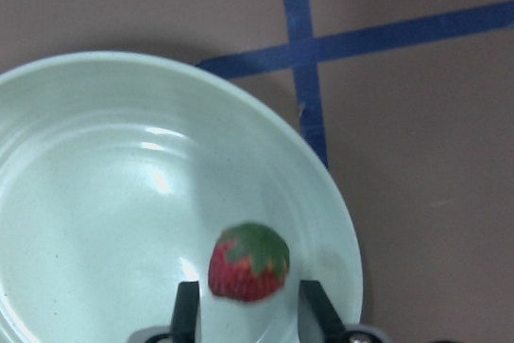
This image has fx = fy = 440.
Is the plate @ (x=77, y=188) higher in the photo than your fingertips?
yes

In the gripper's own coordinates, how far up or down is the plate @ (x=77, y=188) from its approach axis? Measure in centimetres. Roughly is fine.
up: 4 cm

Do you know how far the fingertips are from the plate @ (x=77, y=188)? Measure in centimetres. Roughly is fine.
10 cm

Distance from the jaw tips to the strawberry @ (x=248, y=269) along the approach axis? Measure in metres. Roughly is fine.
0.02 m

